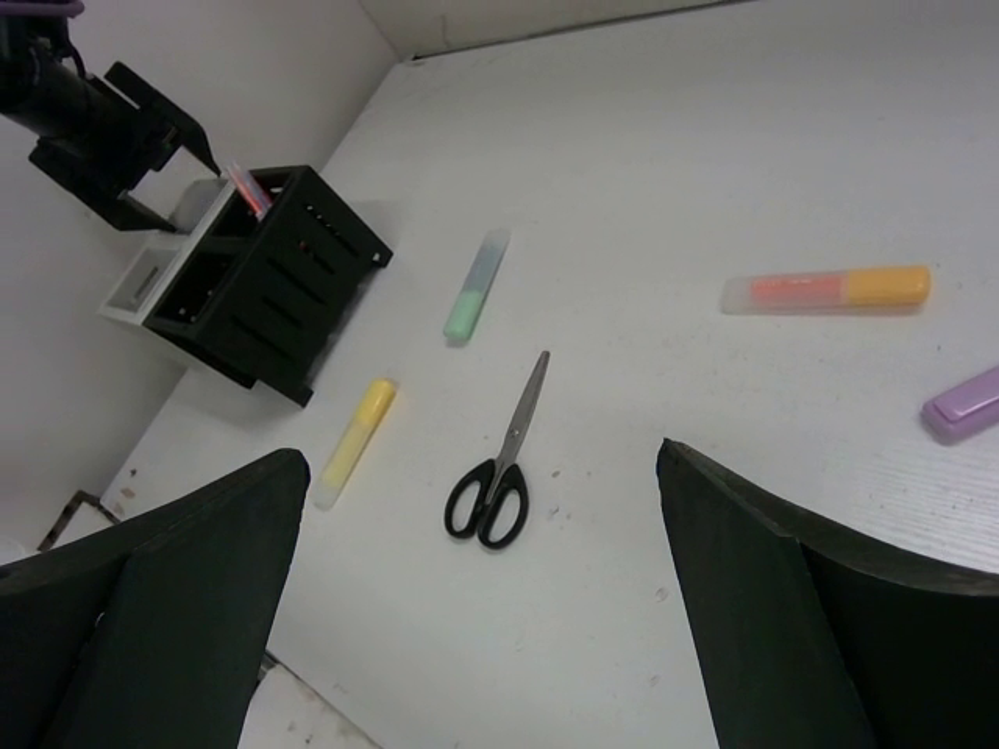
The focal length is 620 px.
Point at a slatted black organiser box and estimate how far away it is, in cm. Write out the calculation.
Location: (258, 297)
Opposite edges: (205, 233), (341, 316)
Apparent size = √((341 - 205)² + (316 - 233)²) = 159 px
Physical size ≈ 14.7 cm
Distance from the camera = focal length × physical size / apparent size = 620 × 14.7 / 159 = 57.3 cm
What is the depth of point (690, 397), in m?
0.406
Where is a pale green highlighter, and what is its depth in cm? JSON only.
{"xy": [465, 311], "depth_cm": 53.0}
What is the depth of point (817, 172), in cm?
44.3
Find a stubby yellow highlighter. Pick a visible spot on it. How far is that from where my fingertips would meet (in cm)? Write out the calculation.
Where the fingertips would meet: pixel (480, 458), depth ≈ 14.9 cm
Stubby yellow highlighter: pixel (380, 397), depth ≈ 53.0 cm
Forward = object depth - fingertip depth = 53.0 - 14.9 = 38.1 cm
Right of the fingertips ≈ -10.0 cm
Down from the fingertips ≈ -0.3 cm
Total distance = √(forward² + right² + down²) = √(38.1² + (-10.0)² + (-0.3)²) = 39.4 cm
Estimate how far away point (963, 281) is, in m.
0.357
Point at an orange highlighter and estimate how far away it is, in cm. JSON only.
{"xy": [899, 284], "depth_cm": 35.7}
